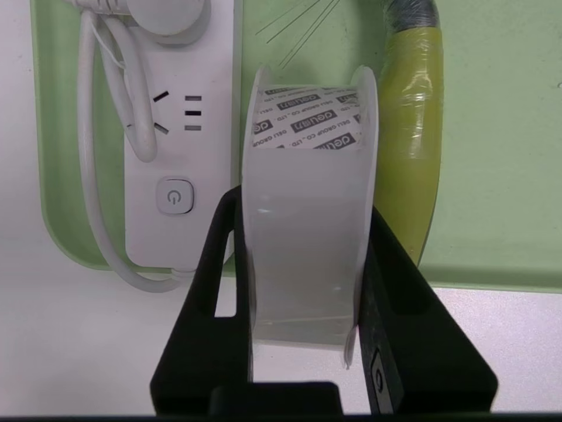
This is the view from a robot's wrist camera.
How far apart, point to point, are the yellow-green handle at (413, 146) and the surface at (41, 357)? Use a full sentence.
The straight-line distance between the yellow-green handle at (413, 146) and the surface at (41, 357) is 23.6 centimetres.
Guess how far the surface at (51, 330) is from the lens. Use a full sentence.
The distance from the camera to the surface at (51, 330) is 21.6 centimetres.
Estimate the distance between the camera and the surface at (323, 144). Use a full sentence.
From the viewpoint of this photo, the surface at (323, 144) is 12.9 centimetres away.
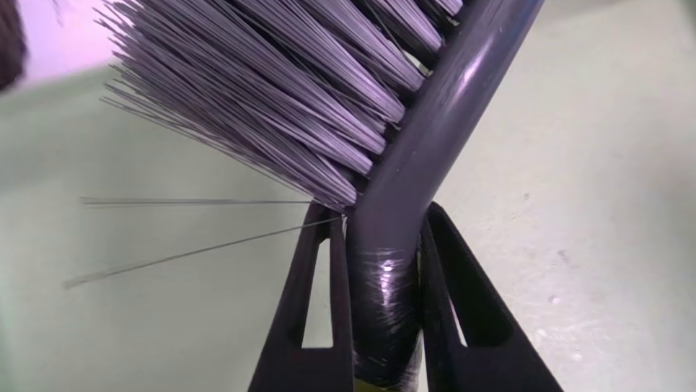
How far apart, point to point, are the brush at (446, 110) and the surface at (174, 343)? Use a full sentence.
The straight-line distance between the brush at (446, 110) and the surface at (174, 343) is 17.4 centimetres.
Guess how far the surface at (182, 292) is from the lens. Use a full sentence.
The distance from the camera to the surface at (182, 292) is 21.9 centimetres.
Estimate the distance between the camera and the surface at (485, 120). Use a full sentence.
From the viewpoint of this photo, the surface at (485, 120) is 23.6 centimetres away.
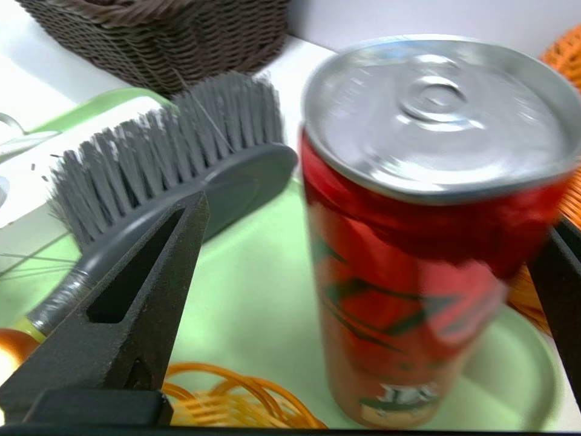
How far apart, point to point, are the surface at (419, 395) and the red can at (417, 241)? Use a full sentence.
The straight-line distance between the surface at (419, 395) and the red can at (417, 241) is 7.7 centimetres.
Guess how far the red can at (417, 241) is from the lens. Use a full sentence.
The distance from the camera to the red can at (417, 241) is 7.0 centimetres.
Estimate the distance between the camera and the surface at (121, 339). Use a full sentence.
From the viewpoint of this photo, the surface at (121, 339) is 7.1 centimetres away.
